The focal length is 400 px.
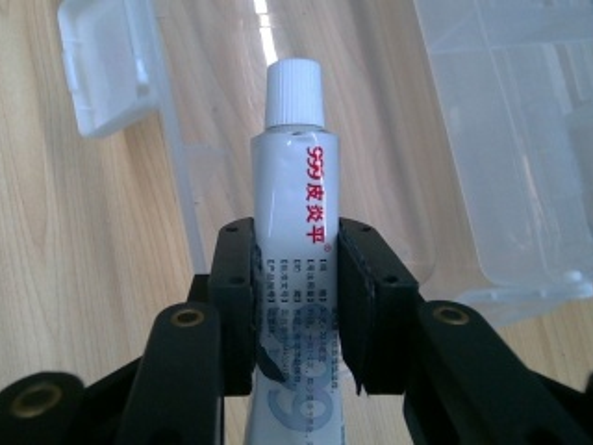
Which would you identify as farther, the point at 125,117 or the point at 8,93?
the point at 8,93

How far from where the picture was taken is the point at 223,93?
0.265 meters

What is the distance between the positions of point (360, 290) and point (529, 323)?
30.1 centimetres

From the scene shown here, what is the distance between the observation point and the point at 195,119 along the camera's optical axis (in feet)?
0.842

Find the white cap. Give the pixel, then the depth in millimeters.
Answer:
(295, 91), 98 millimeters

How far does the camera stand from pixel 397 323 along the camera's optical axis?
3.00 inches

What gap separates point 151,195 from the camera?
0.242 m

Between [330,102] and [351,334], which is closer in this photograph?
[351,334]

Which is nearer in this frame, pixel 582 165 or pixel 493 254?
pixel 493 254

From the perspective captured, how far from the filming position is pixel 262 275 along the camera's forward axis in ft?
0.301

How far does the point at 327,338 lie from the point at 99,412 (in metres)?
0.049

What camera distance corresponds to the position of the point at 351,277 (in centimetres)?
8.6

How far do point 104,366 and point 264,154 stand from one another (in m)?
0.191

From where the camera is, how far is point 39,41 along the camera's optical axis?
23.1 centimetres

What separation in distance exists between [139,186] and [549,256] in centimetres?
31.6

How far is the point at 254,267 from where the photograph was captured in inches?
3.64

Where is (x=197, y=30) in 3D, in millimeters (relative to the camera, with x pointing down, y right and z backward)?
(-129, -67, -264)

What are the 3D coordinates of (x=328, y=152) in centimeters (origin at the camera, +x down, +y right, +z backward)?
(-1.6, 0.7, -9.4)
